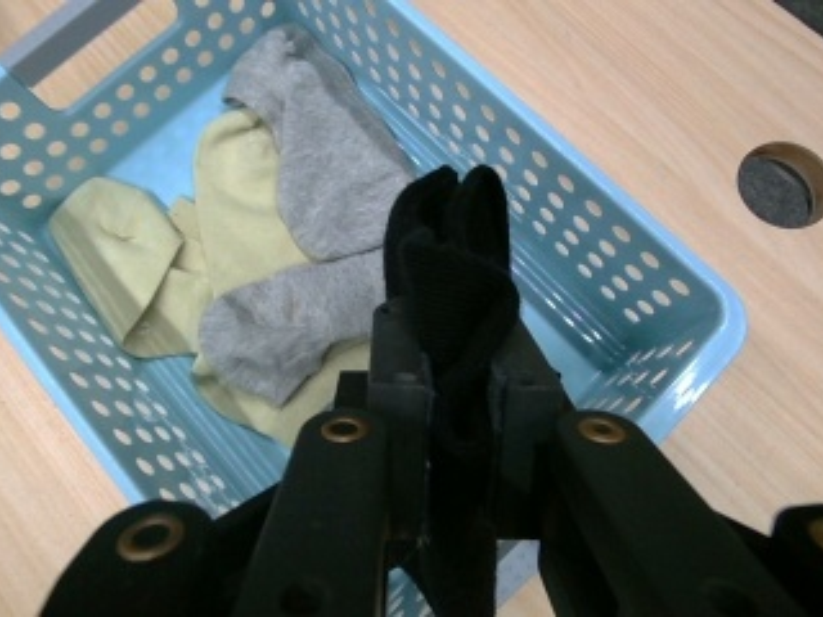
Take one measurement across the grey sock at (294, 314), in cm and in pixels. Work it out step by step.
Physical span ≈ 9.6 cm
Opposite edges: (219, 376), (370, 252)
Span in the image = sqrt((370 - 219)^2 + (376 - 252)^2) = 195 px
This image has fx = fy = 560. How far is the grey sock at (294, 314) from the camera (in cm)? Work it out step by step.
Depth = focal length * physical span / span in the image = 560 * 9.6 / 195 = 27.6 cm
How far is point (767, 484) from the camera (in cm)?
26.3
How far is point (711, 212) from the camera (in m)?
0.29
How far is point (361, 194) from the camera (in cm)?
29.5
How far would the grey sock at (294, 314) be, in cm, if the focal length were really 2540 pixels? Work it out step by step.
Depth = focal length * physical span / span in the image = 2540 * 9.6 / 195 = 125.0 cm
